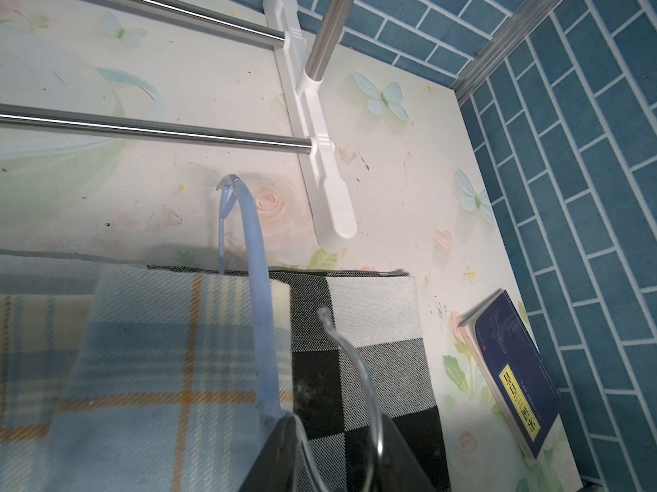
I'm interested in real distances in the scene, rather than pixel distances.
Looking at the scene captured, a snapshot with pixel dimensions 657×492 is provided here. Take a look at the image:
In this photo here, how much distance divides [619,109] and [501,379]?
41.4cm

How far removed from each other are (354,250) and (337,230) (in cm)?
6.2

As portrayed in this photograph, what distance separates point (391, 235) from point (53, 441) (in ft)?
1.205

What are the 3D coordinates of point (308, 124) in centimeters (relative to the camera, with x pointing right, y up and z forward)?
(-2.5, 13.9, 35.0)

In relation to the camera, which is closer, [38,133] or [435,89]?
[38,133]

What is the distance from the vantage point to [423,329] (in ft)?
1.170

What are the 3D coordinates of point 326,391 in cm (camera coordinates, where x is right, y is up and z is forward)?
(-0.2, -13.4, 26.3)

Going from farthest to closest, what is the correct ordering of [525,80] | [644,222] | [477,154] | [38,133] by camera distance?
[477,154]
[525,80]
[644,222]
[38,133]

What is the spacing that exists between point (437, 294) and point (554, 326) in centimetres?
25.9

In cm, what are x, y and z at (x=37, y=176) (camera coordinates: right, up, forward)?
(-24.7, 5.5, 24.3)

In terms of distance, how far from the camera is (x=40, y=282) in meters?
0.210

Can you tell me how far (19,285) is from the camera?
205 mm

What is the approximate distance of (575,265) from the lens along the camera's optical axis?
44.6cm

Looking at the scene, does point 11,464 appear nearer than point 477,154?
Yes

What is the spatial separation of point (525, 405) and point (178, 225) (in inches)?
19.70

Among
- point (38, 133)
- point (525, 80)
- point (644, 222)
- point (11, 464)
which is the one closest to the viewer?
point (11, 464)

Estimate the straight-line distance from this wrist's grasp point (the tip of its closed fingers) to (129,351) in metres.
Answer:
0.179

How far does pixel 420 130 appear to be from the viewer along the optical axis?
516mm

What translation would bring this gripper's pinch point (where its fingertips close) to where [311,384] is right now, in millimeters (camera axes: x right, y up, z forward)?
(-18, -70, 168)

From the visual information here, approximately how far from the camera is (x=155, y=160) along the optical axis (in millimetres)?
290

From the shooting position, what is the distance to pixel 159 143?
0.297 m

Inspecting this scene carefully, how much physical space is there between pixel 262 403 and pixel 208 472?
129 mm

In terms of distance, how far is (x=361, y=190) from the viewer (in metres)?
0.399

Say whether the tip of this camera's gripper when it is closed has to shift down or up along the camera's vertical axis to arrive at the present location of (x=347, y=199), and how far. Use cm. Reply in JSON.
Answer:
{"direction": "up", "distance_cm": 10.4}

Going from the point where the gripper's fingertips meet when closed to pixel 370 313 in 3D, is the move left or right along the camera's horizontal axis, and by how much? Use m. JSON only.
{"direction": "right", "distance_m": 0.048}

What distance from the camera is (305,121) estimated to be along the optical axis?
35.3cm

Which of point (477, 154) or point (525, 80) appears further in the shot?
point (477, 154)
